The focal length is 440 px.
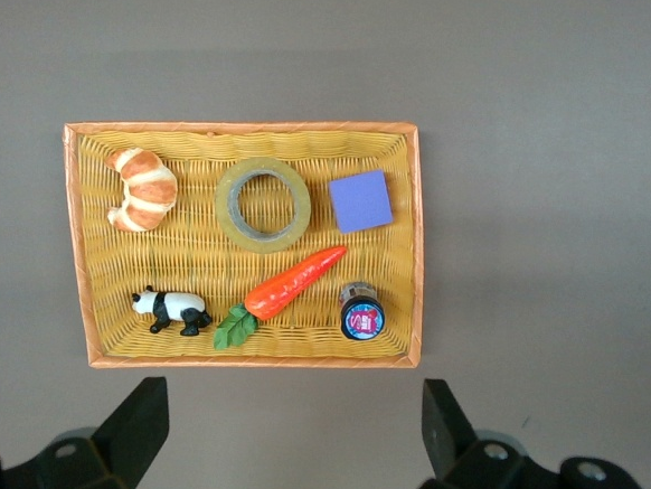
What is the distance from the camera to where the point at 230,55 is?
0.524 m

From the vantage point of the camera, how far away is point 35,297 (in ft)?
1.840

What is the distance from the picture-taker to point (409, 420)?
0.595 meters

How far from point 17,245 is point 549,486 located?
63.9cm

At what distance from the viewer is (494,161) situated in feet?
1.796

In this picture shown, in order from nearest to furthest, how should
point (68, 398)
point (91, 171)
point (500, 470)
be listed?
point (500, 470)
point (91, 171)
point (68, 398)

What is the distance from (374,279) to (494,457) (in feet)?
1.483

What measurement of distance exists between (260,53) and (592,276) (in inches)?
20.27

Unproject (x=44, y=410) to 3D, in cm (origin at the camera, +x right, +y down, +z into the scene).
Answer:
(-38.2, 22.5, 58.2)

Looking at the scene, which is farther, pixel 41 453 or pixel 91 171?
pixel 91 171

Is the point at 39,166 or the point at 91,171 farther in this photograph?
the point at 39,166

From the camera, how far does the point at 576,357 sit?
0.586m

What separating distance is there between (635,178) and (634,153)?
0.031 m

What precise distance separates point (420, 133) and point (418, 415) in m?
0.377

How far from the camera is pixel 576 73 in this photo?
0.534 meters

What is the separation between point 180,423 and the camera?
589mm

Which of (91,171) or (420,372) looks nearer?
(91,171)

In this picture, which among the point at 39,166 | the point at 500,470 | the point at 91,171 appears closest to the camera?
the point at 500,470

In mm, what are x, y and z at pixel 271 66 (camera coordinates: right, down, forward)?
(-67, -218, 527)

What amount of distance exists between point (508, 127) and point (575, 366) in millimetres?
335

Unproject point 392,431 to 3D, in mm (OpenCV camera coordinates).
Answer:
(91, 257, 597)

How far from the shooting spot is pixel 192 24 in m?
0.519

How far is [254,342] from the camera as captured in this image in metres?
0.539
